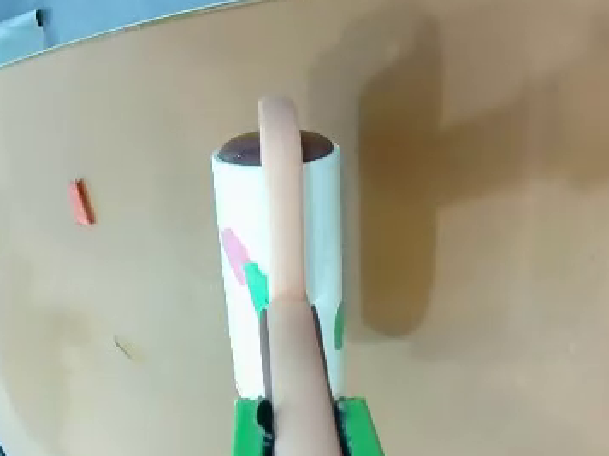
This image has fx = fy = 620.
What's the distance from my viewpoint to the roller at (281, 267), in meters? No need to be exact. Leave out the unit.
0.18
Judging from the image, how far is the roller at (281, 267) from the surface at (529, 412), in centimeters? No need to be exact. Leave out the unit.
12
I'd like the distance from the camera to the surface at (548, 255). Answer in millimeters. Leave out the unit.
205
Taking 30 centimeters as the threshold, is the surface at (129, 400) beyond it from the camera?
yes
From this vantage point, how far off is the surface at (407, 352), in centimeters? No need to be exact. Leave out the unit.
26
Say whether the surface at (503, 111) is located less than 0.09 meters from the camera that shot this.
no
